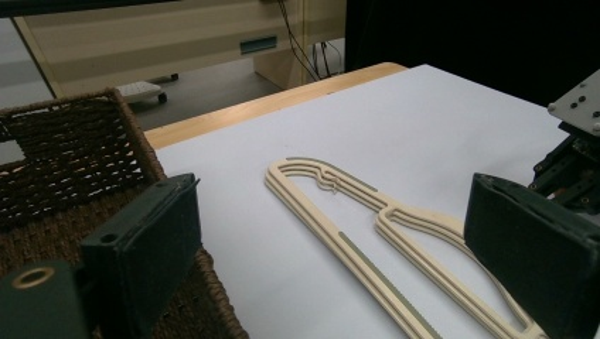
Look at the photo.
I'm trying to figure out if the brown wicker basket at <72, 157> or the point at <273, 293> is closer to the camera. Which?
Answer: The point at <273, 293>.
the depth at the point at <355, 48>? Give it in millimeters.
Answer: 1521 millimeters.
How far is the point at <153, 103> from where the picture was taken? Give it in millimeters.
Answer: 1842 millimeters.
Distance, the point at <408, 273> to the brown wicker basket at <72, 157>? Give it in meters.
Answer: 0.35 meters.
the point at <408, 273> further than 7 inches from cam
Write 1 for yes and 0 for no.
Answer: 1
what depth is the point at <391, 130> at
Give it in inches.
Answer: 19 inches.
